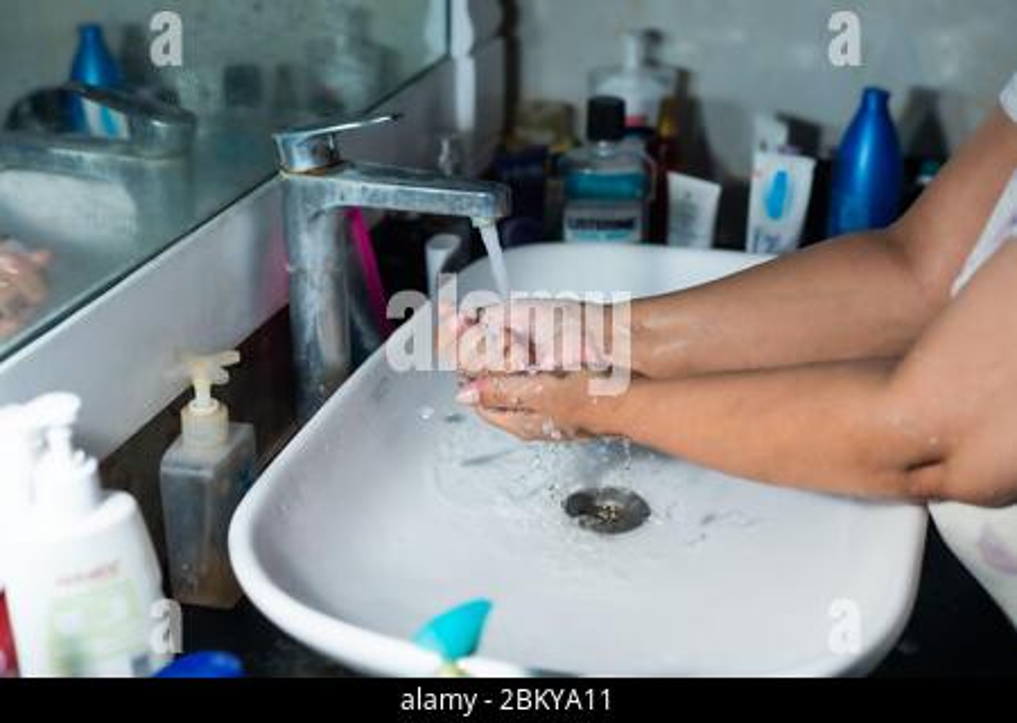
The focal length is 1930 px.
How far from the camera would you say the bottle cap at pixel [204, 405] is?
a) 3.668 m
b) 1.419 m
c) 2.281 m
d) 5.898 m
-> b
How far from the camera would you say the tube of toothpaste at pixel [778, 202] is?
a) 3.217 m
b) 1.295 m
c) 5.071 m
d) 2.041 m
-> d
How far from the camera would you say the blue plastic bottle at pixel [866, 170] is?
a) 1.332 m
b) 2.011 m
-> b
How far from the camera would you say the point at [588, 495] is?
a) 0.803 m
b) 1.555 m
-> b
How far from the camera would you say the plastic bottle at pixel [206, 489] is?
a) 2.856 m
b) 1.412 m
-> b
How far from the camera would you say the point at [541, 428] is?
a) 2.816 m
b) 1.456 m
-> b
